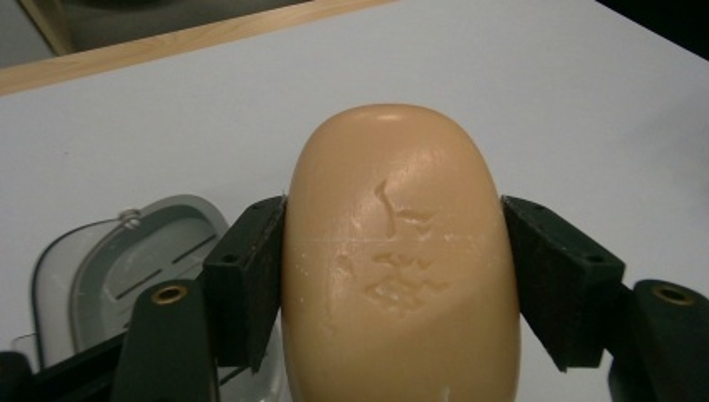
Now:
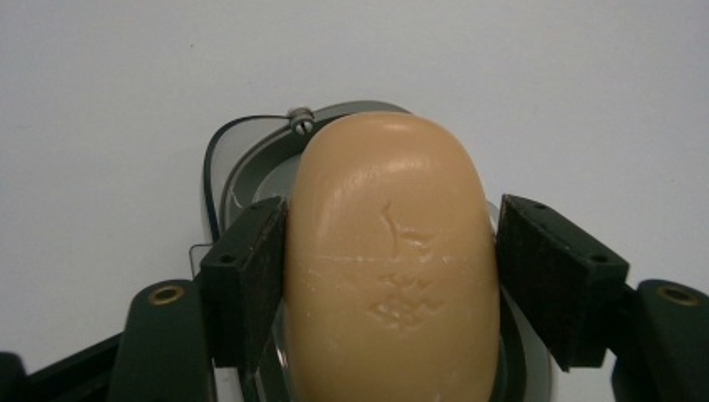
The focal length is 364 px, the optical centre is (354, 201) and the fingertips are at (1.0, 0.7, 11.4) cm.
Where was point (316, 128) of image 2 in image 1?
[146, 220]
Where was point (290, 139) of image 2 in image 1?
[122, 235]
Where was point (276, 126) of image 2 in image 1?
[110, 227]
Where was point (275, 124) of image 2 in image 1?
[109, 226]
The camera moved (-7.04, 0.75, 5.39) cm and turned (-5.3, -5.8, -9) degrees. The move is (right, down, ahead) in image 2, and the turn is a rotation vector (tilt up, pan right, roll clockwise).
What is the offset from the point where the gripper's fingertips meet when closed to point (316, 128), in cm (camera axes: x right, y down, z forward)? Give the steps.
Match in image 1: (146, 220)
Lens distortion: small
With the camera's turn undone = (146, 220) rotated by (5.3, 5.8, 9) degrees = (194, 158)
Shift in x = 194 - 316 = -122 px
Pixels from centre = 194 - 354 = -160 px
Depth = (focal length × move right - pixels from centre × move ahead) / shift = (364 × (-7.04) - (-160) × 5.39) / (-122) = (-2562.56 - (-862.4)) / (-122) = -1700.16 / (-122) = 13.9 cm
Right of the camera = (x - centre x) × depth / focal length = (316 - 354) × 13.9 / 364 = -1.5 cm
Down from the camera = (y - centre y) × depth / focal length = (128 - 201) × 13.9 / 364 = -2.8 cm
From the fingertips = (right, down, depth) - fingertips = (-1.5, -2.8, 13.9) - (1.0, 0.7, 11.4) = (-2.5, -3.5, 2.5) cm
Between the fingers? no
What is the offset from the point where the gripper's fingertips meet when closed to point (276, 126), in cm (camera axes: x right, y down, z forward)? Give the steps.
Match in image 1: (110, 227)
Lens distortion: small
With the camera's turn undone = (110, 227) rotated by (5.3, 5.8, 9) degrees = (161, 159)
Shift in x = 161 - 276 = -115 px
Pixels from centre = 161 - 354 = -193 px
Depth = (focal length × move right - pixels from centre × move ahead) / shift = (364 × (-7.04) - (-193) × 5.39) / (-115) = (-2562.56 - (-1040.27)) / (-115) = -1522.29 / (-115) = 13.2 cm
Right of the camera = (x - centre x) × depth / focal length = (276 - 354) × 13.2 / 364 = -2.8 cm
Down from the camera = (y - centre y) × depth / focal length = (126 - 201) × 13.2 / 364 = -2.7 cm
From the fingertips = (right, down, depth) - fingertips = (-2.8, -2.7, 13.2) - (1.0, 0.7, 11.4) = (-3.8, -3.4, 1.8) cm
Between the fingers? no
